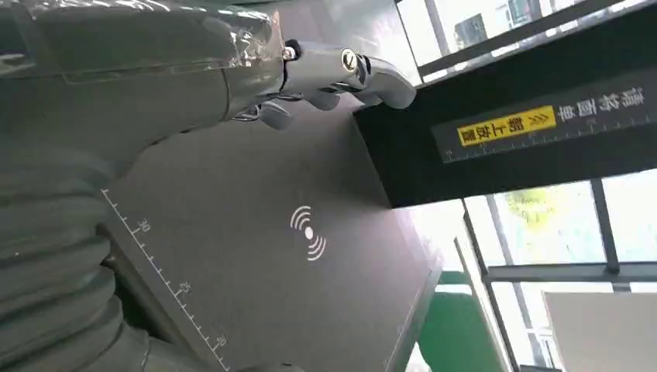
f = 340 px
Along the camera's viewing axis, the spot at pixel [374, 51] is 45.6 cm out.
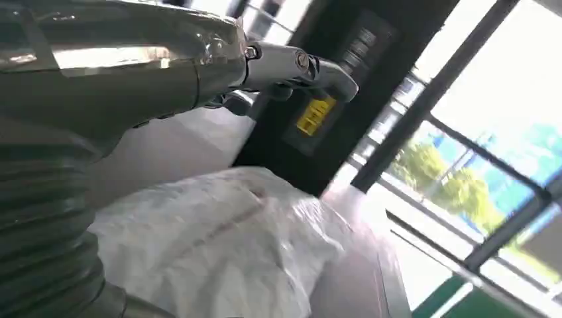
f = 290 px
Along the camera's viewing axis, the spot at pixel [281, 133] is 33.3 cm out.
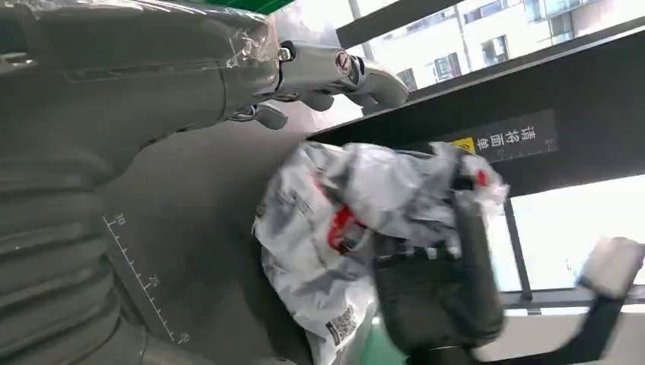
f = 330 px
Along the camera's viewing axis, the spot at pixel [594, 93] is 26.3 cm out.
